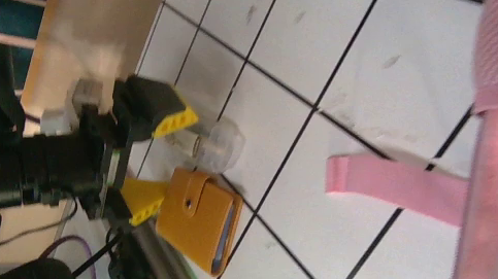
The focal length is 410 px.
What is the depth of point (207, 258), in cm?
36.6
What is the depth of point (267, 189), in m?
0.336
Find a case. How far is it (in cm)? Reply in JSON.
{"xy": [211, 144], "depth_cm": 37.7}
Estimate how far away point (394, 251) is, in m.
0.248
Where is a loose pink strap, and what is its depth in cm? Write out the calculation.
Position in the image: (397, 185)
Edge pixels: (390, 204), (401, 163)
Size in the image = √((401 - 390)² + (204 - 163)²) = 42 px
Real size ≈ 2.6 cm
Distance = focal length · real size / size in the image = 410 · 2.6 / 42 = 25.4 cm
